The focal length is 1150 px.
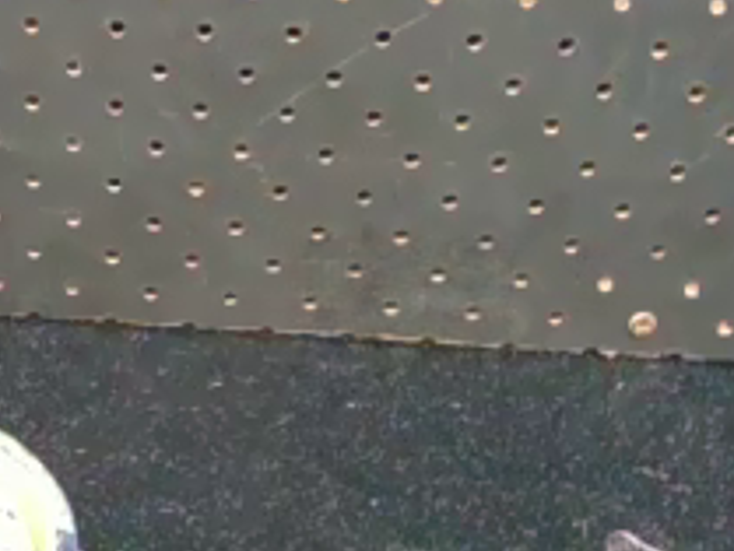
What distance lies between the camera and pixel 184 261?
0.367m

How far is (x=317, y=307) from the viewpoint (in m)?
0.380

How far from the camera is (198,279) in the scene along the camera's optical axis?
1.217ft

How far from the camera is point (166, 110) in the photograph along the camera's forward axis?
0.341 m

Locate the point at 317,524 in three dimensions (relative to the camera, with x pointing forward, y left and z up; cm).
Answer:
(31.7, 1.4, -6.6)

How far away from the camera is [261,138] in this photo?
0.349 m

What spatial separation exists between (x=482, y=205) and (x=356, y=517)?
0.342 ft

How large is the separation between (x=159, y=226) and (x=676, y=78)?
0.154 m

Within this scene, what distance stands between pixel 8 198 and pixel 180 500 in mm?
110

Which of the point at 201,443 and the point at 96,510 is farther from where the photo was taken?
the point at 201,443

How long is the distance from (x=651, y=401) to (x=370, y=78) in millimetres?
130

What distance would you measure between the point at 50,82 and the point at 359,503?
0.149 m

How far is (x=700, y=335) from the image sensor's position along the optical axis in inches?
15.62

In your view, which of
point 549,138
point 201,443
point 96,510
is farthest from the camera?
point 549,138

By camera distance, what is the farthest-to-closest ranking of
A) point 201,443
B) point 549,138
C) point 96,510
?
point 549,138, point 201,443, point 96,510

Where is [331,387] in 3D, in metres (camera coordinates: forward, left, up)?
(0.365, 0.012, -0.034)

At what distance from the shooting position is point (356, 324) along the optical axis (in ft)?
1.260

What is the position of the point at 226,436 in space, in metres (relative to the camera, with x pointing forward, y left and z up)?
(0.340, 0.041, -0.047)

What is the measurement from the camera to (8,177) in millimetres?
347

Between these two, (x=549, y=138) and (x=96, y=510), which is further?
(x=549, y=138)

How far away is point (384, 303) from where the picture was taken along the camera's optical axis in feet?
1.251

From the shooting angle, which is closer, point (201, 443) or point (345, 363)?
point (201, 443)

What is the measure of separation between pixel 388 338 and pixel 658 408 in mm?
81
